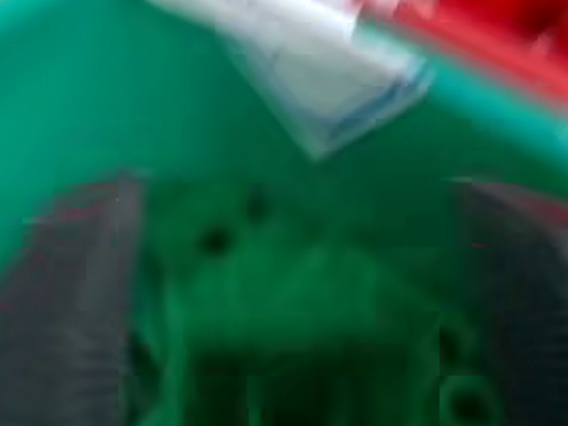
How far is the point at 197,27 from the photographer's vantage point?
6.68 inches

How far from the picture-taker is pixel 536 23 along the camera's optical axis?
9.56 inches

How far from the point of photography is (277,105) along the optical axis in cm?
17.2

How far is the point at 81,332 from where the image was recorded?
0.070m

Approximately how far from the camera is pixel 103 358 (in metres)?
0.075

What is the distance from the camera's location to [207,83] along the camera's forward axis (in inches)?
7.01

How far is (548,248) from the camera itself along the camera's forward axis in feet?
0.255

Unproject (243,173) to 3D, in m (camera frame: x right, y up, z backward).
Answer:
(-0.010, 0.010, -0.190)

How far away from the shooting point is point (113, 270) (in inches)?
3.29

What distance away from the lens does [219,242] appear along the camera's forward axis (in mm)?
188
